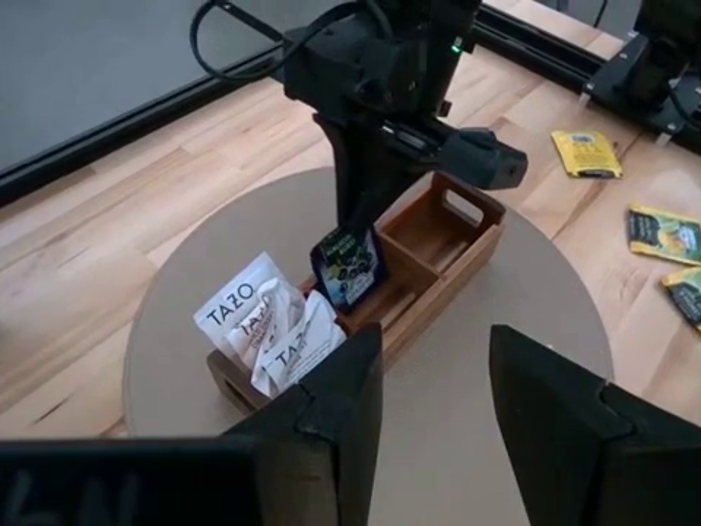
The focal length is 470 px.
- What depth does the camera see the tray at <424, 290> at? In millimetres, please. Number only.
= 374
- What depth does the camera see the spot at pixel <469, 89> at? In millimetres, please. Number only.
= 586
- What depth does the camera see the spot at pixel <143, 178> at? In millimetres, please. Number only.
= 475
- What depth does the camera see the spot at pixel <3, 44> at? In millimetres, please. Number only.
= 2032
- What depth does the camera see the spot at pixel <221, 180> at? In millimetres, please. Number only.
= 477
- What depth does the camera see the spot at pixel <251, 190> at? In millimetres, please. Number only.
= 469
